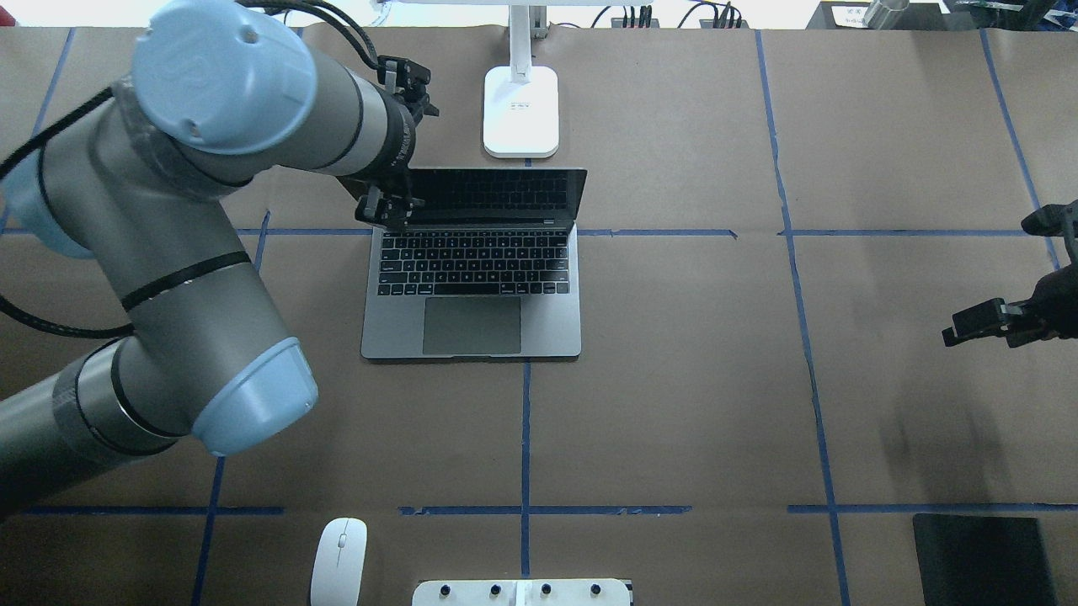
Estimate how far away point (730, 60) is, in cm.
102.4
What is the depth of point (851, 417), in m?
0.80
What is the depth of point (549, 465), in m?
0.78
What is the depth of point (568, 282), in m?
0.86
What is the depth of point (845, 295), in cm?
86.3
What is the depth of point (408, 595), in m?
0.71
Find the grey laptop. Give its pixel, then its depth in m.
(464, 261), 0.867 m
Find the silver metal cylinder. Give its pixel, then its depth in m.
(881, 14), 1.075 m
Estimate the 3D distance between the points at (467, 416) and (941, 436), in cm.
63.9
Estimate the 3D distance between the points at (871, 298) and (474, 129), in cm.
65.9
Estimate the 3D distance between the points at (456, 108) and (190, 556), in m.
0.74
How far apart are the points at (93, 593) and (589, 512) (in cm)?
61.1
